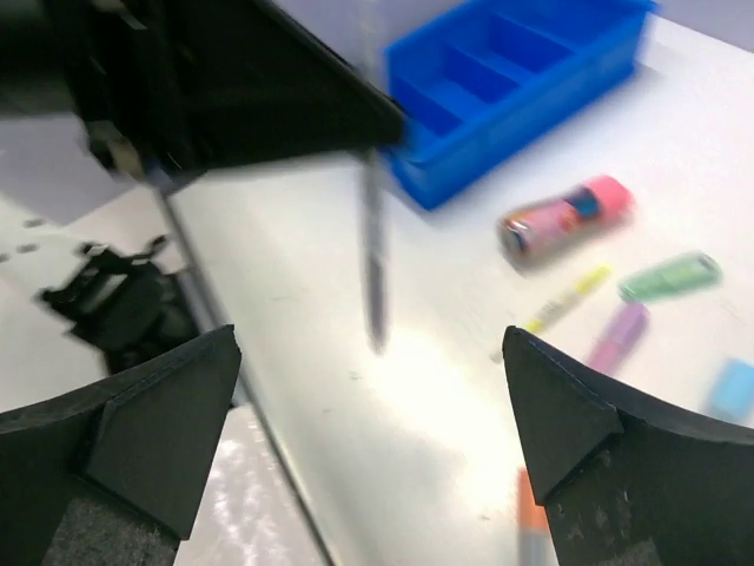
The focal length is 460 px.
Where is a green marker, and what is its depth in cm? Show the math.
Position in the image: (689, 271)
Edges: (620, 291), (717, 264)
Size in the image = sqrt((717 - 620)^2 + (291 - 264)^2) = 101 px
True size: about 8.5 cm
Distance from the camera = focal length * true size / size in the image = 460 * 8.5 / 101 = 38.7 cm
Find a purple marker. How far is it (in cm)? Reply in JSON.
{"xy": [624, 330], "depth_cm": 38.8}
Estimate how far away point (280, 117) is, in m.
0.160
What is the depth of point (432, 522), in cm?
35.6
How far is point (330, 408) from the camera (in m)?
0.424
